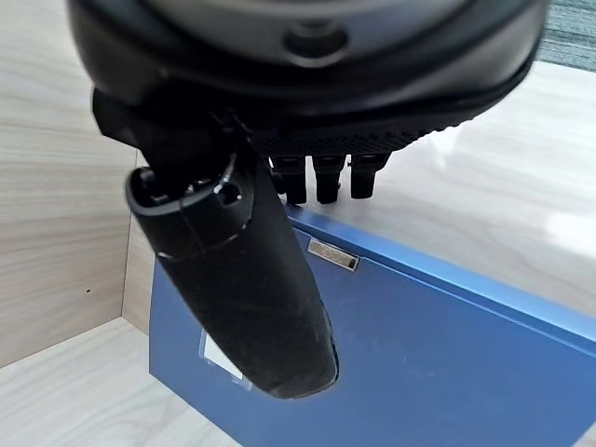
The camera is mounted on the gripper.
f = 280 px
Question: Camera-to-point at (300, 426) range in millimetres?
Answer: approximately 201 mm

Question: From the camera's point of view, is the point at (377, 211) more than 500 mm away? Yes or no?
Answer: no

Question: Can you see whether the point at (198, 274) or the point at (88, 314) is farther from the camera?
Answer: the point at (88, 314)

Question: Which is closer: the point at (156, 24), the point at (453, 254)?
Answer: the point at (156, 24)

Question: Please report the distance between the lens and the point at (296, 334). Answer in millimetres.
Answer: approximately 79 mm

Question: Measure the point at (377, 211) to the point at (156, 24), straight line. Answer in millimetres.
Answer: approximately 203 mm

